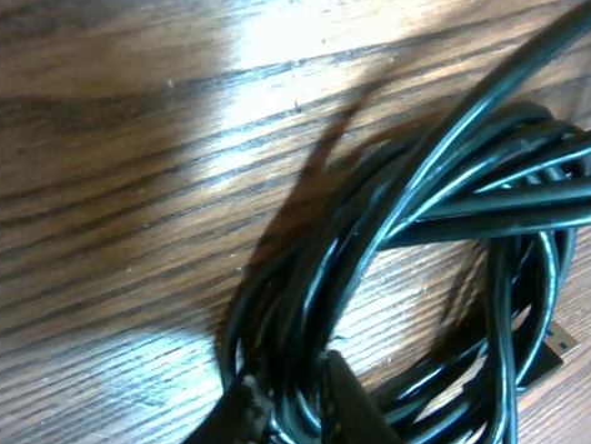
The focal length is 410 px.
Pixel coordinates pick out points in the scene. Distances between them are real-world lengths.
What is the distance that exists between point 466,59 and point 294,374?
0.085 m

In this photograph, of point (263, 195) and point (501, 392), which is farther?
point (501, 392)

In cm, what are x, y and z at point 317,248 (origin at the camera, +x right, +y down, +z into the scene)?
(0.5, 0.6, 9.1)

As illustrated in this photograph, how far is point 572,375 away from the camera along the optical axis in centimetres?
18.9

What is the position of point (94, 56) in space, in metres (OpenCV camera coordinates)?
(-0.033, -0.027, 0.066)

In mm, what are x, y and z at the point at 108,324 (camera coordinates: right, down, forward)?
(-40, 22, 87)

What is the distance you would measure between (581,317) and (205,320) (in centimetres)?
16.0

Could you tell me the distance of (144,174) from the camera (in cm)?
7.7

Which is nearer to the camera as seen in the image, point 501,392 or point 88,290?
point 88,290

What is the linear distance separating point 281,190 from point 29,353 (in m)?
0.062

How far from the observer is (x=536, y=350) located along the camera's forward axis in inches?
5.04

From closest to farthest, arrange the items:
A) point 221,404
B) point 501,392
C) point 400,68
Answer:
point 221,404 < point 400,68 < point 501,392

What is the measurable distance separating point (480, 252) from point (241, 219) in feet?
0.256

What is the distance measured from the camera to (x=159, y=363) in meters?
0.096

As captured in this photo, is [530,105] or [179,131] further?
[530,105]

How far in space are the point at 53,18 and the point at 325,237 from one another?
6.3cm

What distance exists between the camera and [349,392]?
7.0 cm

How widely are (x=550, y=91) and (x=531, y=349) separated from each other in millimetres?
79

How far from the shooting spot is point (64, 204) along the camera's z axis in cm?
7.4

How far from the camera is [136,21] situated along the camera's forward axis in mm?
67

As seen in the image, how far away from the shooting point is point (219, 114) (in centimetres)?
7.8

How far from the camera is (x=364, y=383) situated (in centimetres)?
13.0

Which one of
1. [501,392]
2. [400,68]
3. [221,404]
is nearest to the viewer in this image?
[221,404]
